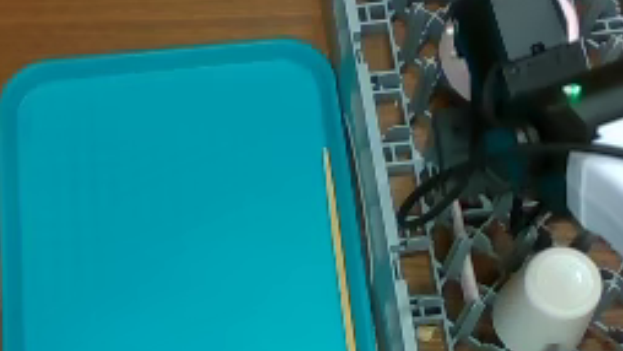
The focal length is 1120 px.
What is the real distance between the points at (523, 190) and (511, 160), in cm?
16.3
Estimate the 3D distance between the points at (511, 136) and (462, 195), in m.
0.171
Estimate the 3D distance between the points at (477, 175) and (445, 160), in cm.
2.5
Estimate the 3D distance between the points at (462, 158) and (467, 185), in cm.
1.9
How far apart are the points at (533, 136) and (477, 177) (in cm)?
17.7
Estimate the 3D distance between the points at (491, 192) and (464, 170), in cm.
2.5
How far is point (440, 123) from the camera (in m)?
0.784
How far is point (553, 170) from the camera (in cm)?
61.3
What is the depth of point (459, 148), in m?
0.785
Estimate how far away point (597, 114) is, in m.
0.590
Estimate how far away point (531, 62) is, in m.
0.658
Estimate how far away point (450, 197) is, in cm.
78.6
